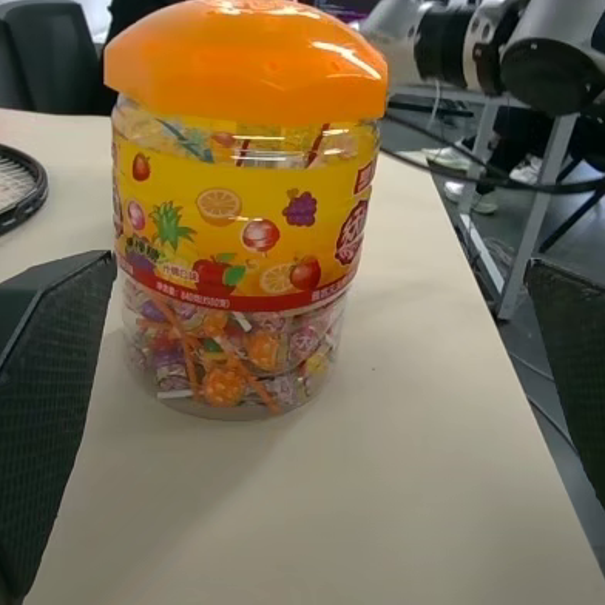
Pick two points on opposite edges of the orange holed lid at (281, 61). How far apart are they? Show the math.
True span ≈ 13.2 cm
Edge pixels: (107, 47), (387, 70)
Apparent span = sqrt((387 - 107)^2 + (70 - 47)^2) = 281 px
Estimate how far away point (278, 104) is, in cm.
24.2
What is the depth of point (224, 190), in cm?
26.0
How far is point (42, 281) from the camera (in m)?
0.08
